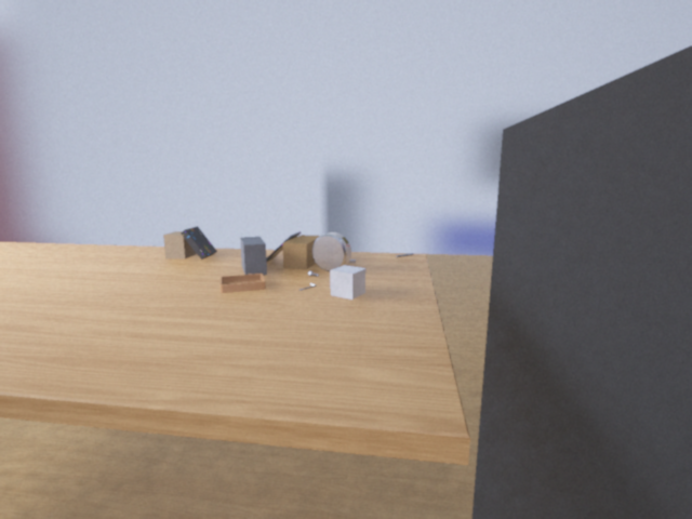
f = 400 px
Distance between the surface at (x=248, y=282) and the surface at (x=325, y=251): 20.1 centimetres
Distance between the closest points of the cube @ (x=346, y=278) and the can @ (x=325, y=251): 11.3 centimetres
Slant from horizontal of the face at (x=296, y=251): 90 deg
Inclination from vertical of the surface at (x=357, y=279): 1 deg
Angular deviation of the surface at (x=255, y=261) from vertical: 0 deg
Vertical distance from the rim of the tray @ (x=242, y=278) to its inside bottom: 1.3 centimetres
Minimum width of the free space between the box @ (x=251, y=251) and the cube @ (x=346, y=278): 19.6 centimetres
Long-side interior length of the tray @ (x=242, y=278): 7.8 centimetres
